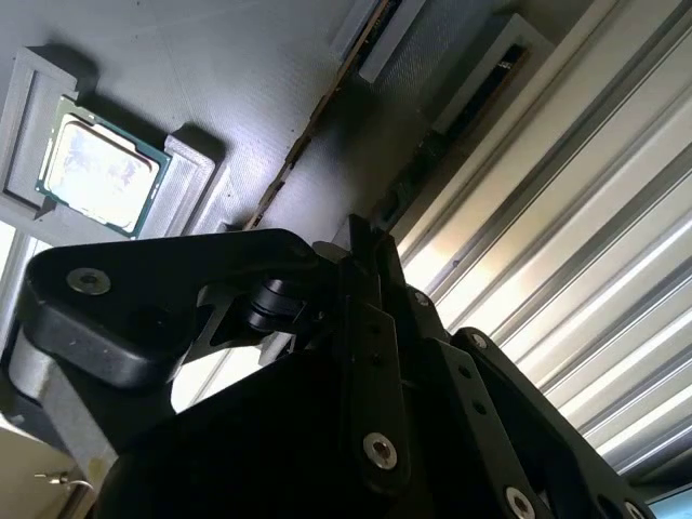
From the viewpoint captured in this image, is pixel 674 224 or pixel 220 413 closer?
pixel 220 413

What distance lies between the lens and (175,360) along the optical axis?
0.230 ft

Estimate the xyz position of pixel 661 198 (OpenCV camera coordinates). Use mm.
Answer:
(122, -23, 163)

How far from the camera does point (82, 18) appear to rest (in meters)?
0.130

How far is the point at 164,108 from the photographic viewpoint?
14.2cm

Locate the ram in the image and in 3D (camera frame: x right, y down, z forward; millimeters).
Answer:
(315, 134), at (-10, -42, 145)

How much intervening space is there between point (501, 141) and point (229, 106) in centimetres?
9.6

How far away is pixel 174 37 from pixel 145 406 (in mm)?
115

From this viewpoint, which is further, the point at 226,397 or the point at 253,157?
the point at 253,157

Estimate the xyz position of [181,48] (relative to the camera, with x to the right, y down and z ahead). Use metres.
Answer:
(-0.052, -0.066, 0.134)

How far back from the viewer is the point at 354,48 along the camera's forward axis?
128mm

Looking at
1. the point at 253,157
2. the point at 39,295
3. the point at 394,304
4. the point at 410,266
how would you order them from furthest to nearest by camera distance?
the point at 410,266 > the point at 253,157 > the point at 394,304 > the point at 39,295

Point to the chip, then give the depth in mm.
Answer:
[98, 174], 142 mm

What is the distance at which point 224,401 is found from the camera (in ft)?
0.234

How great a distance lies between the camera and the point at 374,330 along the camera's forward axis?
89 millimetres

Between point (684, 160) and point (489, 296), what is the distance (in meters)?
0.087

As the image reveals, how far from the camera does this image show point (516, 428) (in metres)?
0.093

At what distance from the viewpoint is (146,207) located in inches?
5.87
